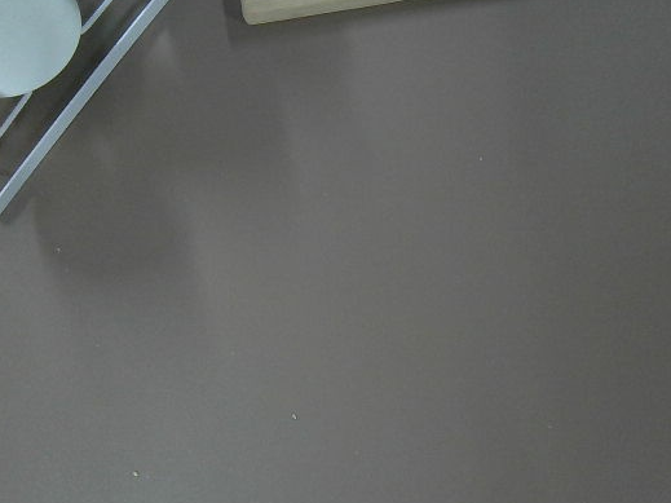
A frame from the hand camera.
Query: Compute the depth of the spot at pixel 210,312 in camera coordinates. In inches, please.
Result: I'd say 15 in.
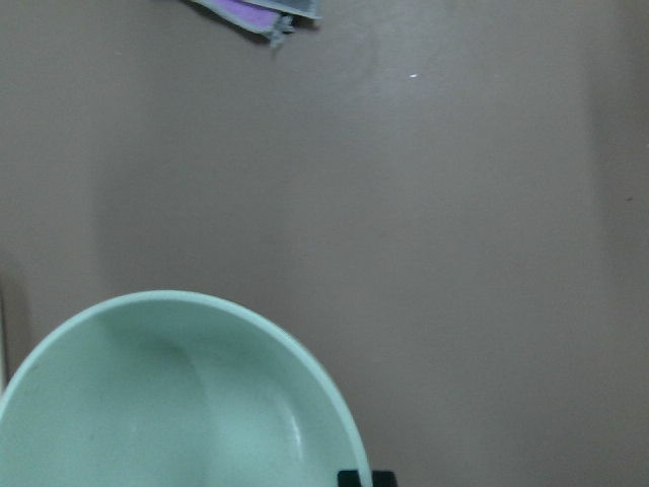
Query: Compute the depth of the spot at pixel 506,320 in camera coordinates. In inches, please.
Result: I'd say 14 in.
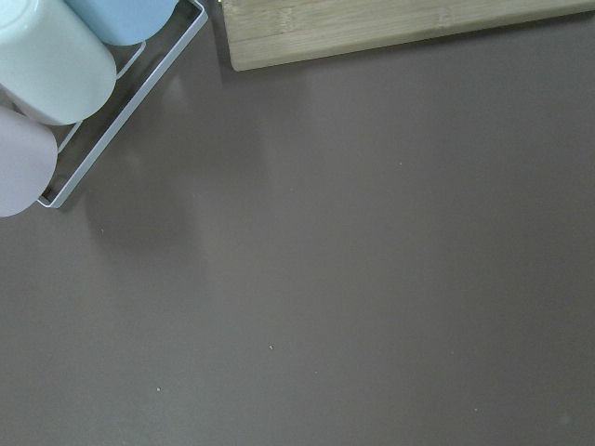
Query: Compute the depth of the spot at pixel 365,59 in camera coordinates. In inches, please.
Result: I'd say 15 in.
